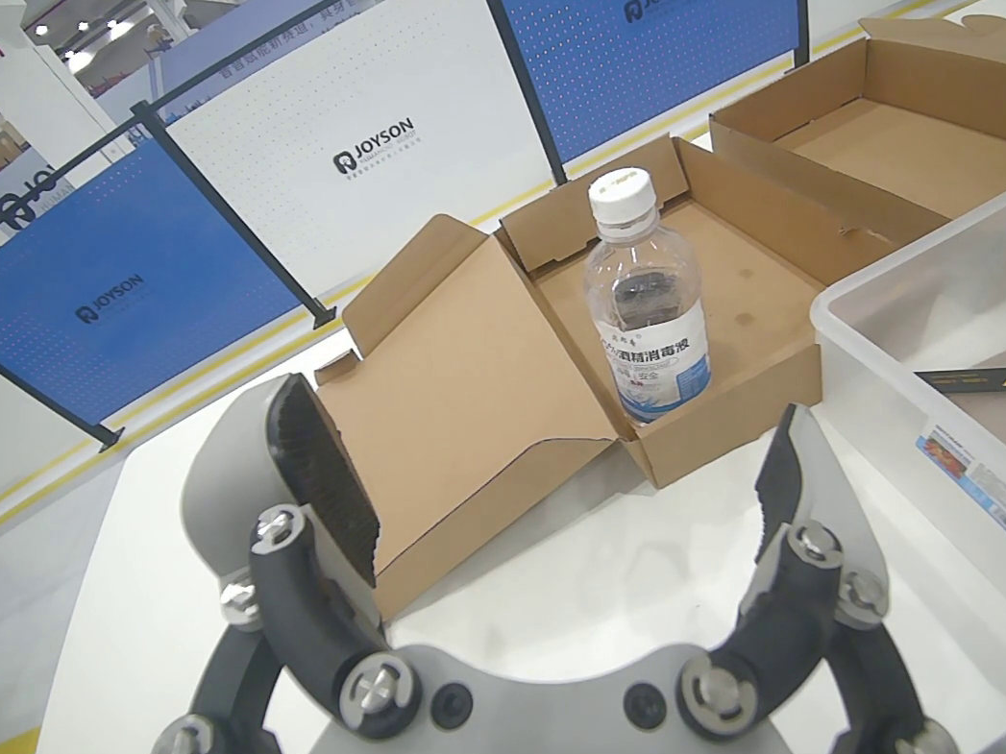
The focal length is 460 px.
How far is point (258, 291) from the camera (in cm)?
236.0
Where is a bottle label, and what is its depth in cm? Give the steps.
Pixel: (661, 366)
Endpoints: (613, 373), (708, 353)
Apparent size = √((708 - 613)² + (373 - 353)²) = 97 px
True size ≈ 5.7 cm
Depth = focal length · true size / apparent size = 460 · 5.7 / 97 = 27.0 cm
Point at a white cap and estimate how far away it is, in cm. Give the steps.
Pixel: (623, 197)
Endpoints: (592, 208), (654, 188)
Apparent size = √((654 - 592)² + (208 - 188)²) = 65 px
True size ≈ 3.0 cm
Depth = focal length · true size / apparent size = 460 · 3.0 / 65 = 21.2 cm
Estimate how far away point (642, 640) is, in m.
0.257
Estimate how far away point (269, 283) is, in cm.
235.4
